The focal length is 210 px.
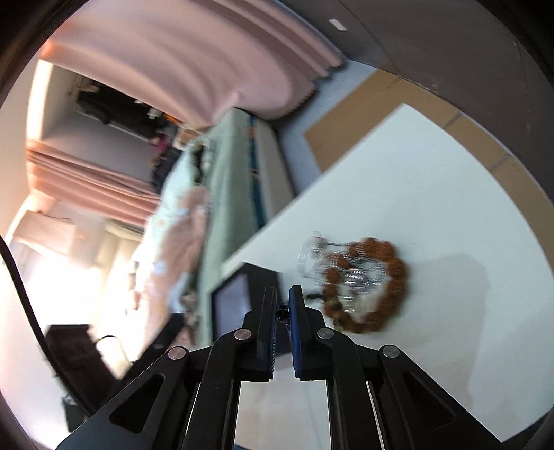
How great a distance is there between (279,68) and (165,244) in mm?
1206

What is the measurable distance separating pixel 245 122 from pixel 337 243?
44.54 inches

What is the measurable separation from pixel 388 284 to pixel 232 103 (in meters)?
1.454

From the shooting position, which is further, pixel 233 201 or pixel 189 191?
pixel 189 191

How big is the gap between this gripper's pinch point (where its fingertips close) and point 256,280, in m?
0.144

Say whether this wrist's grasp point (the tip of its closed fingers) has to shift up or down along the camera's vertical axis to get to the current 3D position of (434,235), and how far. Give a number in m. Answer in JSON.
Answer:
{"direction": "up", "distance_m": 0.038}

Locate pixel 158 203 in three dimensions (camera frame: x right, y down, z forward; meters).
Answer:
(-1.216, -0.347, 1.855)

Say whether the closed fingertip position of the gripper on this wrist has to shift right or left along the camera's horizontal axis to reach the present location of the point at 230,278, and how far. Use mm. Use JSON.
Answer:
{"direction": "left", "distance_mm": 73}

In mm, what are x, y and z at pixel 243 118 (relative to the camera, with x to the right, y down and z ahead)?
(-222, -726, 1138)

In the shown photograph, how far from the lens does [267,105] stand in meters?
1.216

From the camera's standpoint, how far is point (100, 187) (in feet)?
4.847

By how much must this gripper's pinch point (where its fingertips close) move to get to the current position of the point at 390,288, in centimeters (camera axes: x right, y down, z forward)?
(9.4, 0.7, 3.6)

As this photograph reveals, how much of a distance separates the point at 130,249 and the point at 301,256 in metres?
2.464

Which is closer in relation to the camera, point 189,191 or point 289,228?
point 289,228

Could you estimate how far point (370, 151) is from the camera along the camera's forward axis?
23.2 centimetres

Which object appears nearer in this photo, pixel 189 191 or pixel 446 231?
pixel 446 231

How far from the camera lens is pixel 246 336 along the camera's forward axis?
7.8 cm

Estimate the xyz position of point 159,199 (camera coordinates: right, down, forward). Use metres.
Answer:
(-1.174, -0.373, 1.819)

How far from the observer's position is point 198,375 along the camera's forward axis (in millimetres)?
61

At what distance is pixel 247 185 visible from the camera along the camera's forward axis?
73.3 cm

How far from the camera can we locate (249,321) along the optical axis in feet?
0.295

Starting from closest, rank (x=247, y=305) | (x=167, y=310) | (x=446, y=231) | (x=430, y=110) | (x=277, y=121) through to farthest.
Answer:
(x=446, y=231) < (x=247, y=305) < (x=167, y=310) < (x=430, y=110) < (x=277, y=121)

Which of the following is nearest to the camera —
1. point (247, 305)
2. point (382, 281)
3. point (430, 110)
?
point (382, 281)

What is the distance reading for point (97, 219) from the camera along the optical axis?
5.902ft

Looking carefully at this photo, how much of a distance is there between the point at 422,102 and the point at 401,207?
0.817m

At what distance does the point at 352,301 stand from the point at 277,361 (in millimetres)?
134

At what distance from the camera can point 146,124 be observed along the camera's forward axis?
5.152 ft
